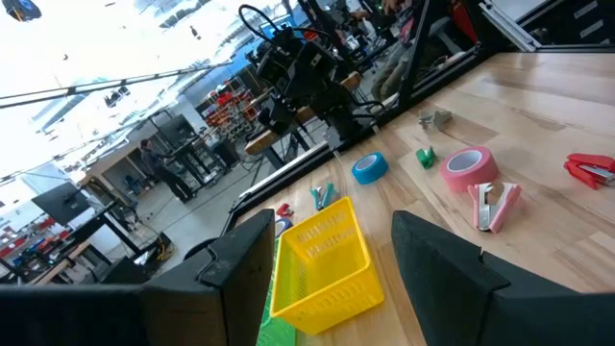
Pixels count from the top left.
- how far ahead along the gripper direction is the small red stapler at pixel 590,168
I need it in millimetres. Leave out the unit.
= 169
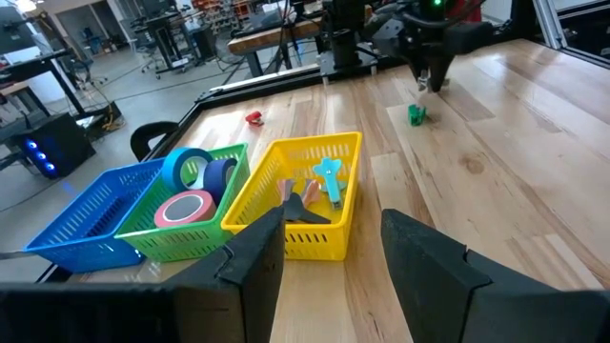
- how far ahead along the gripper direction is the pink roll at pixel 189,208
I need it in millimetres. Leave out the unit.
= 198
